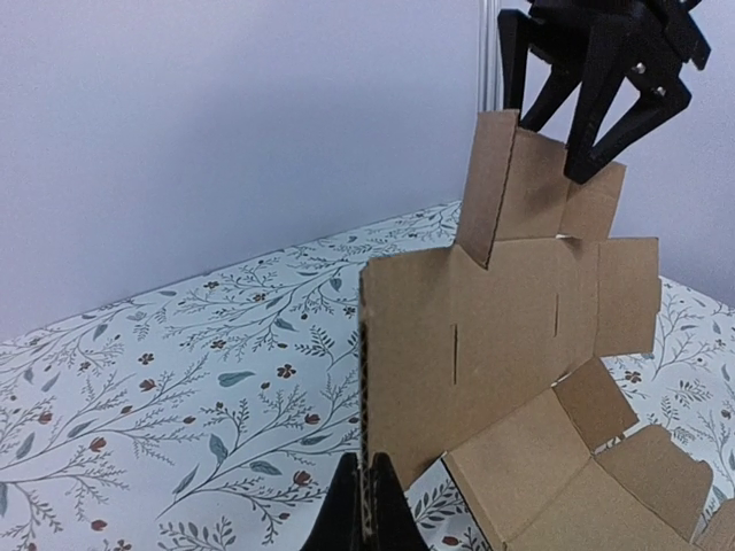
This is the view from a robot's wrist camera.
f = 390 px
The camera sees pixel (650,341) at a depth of 25.3 cm.
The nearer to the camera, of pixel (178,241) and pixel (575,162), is pixel (575,162).
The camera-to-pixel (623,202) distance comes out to 53.1 cm.
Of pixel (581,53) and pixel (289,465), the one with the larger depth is pixel (289,465).
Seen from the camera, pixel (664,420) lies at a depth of 24.1 cm.
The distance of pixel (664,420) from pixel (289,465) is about 29.8 cm.
